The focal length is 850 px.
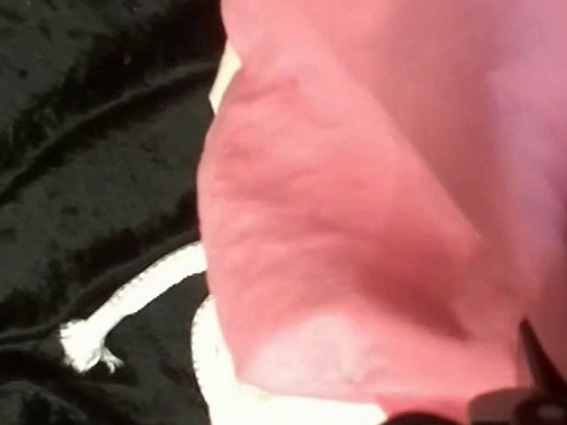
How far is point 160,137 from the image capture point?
0.390 m

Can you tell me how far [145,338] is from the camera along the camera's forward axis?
453 millimetres

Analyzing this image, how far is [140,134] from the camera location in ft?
1.285

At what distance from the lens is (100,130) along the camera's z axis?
0.394 metres

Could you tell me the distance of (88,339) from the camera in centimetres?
44.8

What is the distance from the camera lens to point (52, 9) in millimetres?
370

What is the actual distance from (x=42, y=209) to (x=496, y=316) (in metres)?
0.307

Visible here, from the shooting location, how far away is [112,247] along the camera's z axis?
426mm

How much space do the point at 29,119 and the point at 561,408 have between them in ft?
1.064

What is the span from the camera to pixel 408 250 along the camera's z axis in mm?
168

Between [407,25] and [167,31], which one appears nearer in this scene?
[407,25]

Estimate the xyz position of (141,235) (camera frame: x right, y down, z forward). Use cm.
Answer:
(-6.6, 1.1, 41.9)

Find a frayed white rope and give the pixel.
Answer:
[150, 283]

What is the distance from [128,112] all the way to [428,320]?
0.251m

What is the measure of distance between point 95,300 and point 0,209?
61 mm

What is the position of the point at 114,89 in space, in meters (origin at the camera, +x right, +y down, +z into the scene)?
(-0.070, -0.052, 0.383)
